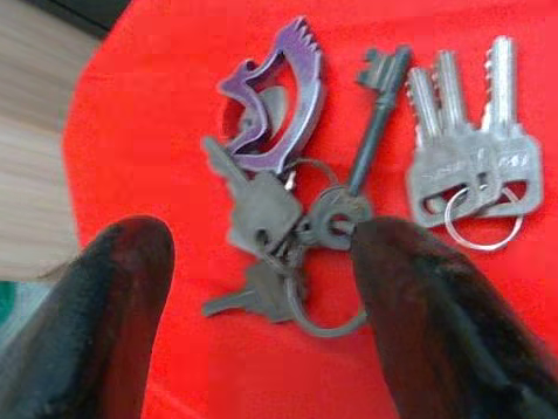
The keys at [307, 217] is at a depth of 146 millimetres.
The extra depth of the purple clip at [277, 105] over the spot at [480, 129] is 50 millimetres.
Of the two, the spot at [538, 354] and the spot at [481, 9], the farther is the spot at [481, 9].
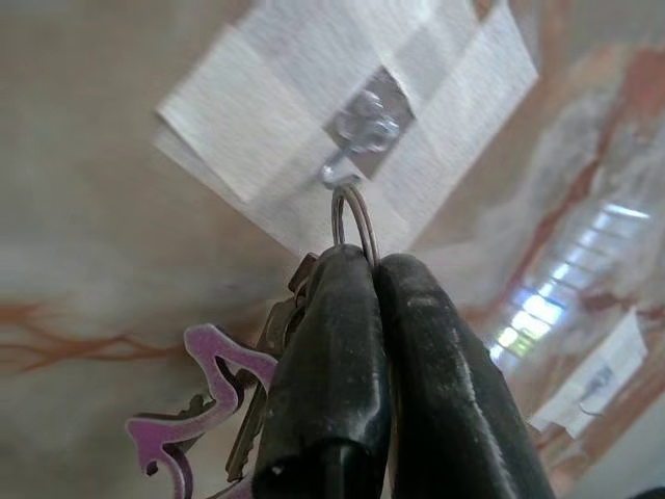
The purple tag at [203, 417] is at a depth of 130 millimetres.
Of the two, the spot at [91, 73] and the spot at [147, 258], the farther is the spot at [147, 258].
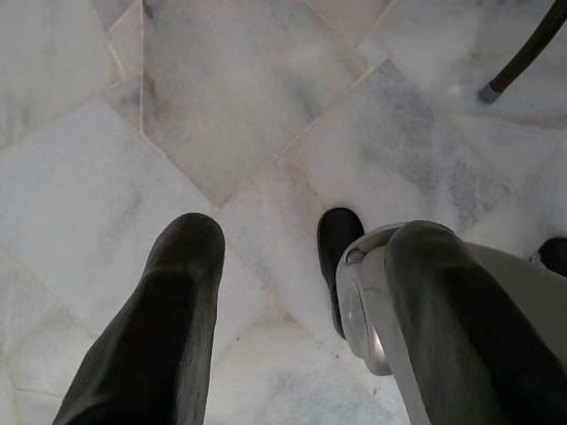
The floor at [232, 93] is at a depth of 647 millimetres.
